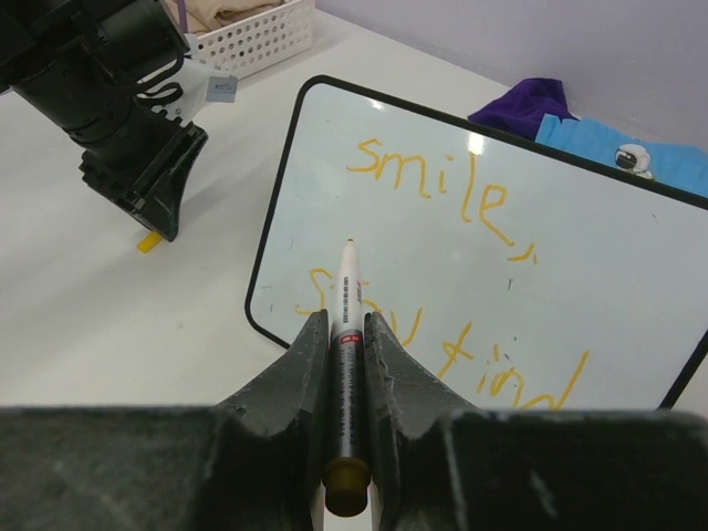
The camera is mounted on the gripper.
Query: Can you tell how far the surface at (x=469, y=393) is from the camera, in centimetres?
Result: roughly 32.3 centimetres
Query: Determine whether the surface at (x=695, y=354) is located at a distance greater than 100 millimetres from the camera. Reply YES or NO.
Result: YES
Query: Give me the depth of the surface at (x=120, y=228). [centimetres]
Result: roughly 50.4 centimetres
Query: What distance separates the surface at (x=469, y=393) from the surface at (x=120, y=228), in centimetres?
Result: roughly 39.4 centimetres
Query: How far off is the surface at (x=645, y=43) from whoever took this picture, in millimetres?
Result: roughly 559 millimetres
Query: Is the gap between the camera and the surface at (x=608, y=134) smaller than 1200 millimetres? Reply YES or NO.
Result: YES
